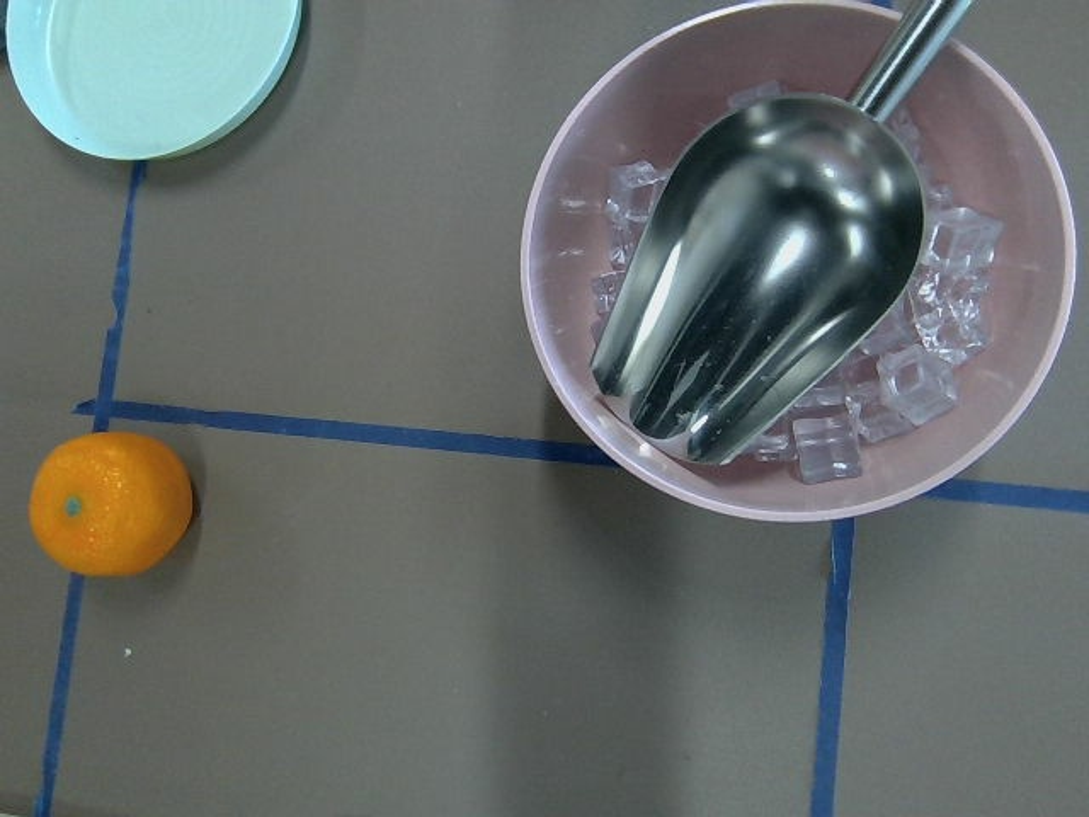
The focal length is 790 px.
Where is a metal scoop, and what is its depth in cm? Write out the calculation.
Position in the image: (780, 245)
Opposite edges: (713, 126), (891, 304)
Size in the image = √((891 - 713)² + (304 - 126)²) = 252 px
Actual size ≈ 9.4 cm
Distance = focal length × actual size / size in the image = 790 × 9.4 / 252 = 29.5 cm
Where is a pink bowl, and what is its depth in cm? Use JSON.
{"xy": [984, 143], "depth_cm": 30.9}
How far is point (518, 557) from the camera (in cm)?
39.7
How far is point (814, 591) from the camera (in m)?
0.371
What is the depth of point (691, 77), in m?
0.333
